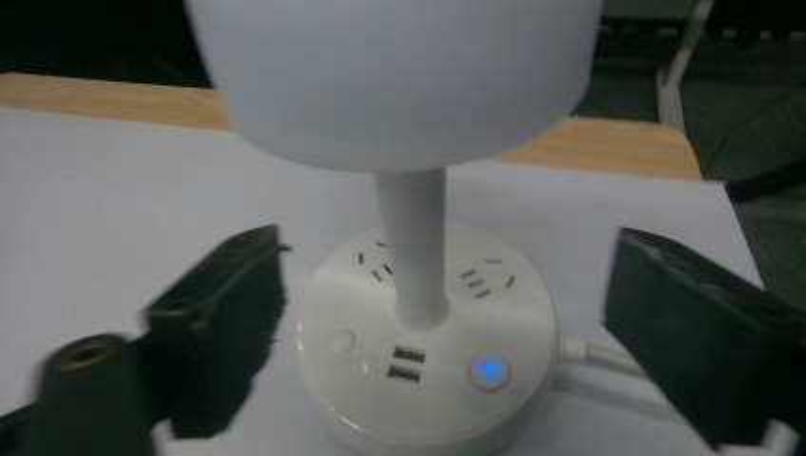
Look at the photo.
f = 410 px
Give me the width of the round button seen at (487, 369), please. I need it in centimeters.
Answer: 1.6 cm
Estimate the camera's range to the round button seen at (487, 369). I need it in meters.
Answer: 0.164 m
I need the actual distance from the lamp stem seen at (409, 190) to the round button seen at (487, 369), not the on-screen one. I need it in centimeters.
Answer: 8.4 cm
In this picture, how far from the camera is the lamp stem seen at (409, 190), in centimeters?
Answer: 12.6 cm
